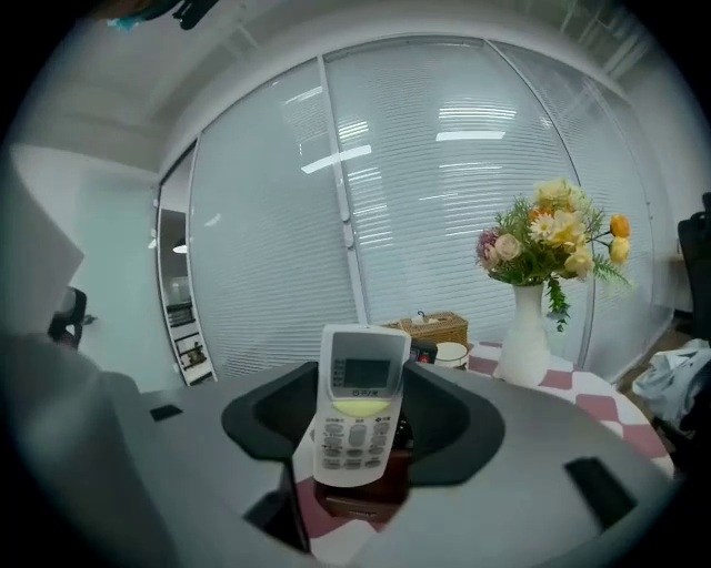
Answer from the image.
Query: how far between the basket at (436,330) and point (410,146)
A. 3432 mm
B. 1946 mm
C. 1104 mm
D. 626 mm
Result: D
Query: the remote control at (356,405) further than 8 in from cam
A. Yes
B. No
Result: B
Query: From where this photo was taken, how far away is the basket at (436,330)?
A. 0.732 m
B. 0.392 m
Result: B
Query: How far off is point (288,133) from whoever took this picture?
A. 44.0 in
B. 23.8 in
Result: B
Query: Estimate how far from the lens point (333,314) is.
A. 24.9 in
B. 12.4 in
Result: A
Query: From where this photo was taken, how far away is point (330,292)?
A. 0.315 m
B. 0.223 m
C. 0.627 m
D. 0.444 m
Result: C
